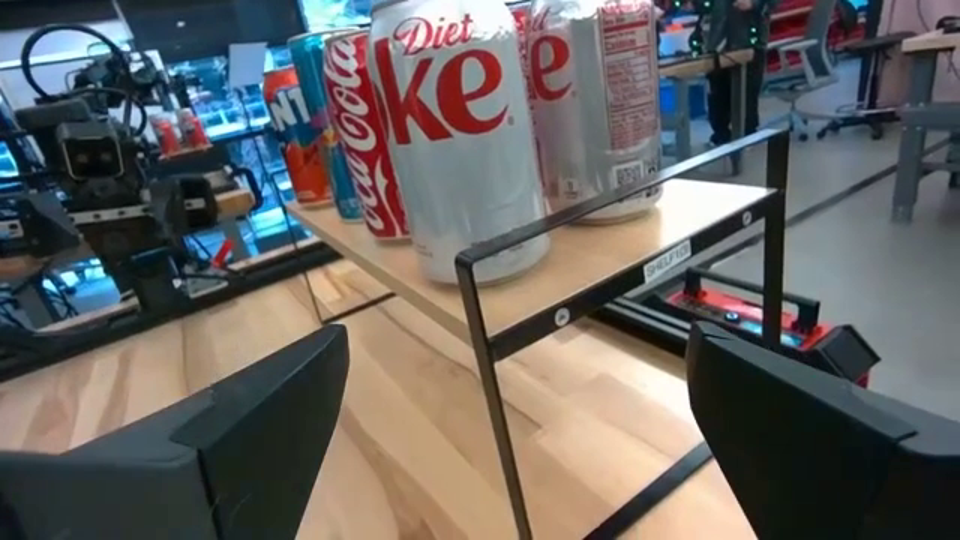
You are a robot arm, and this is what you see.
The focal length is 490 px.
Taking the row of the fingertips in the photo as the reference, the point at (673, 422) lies below it.
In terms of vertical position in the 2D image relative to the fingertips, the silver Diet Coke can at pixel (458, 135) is further up.
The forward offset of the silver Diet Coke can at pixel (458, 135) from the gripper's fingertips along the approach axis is 12 centimeters.
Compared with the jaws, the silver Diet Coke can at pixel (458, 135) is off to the left.
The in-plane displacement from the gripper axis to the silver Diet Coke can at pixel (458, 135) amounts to 2 centimeters left and 4 centimeters up.
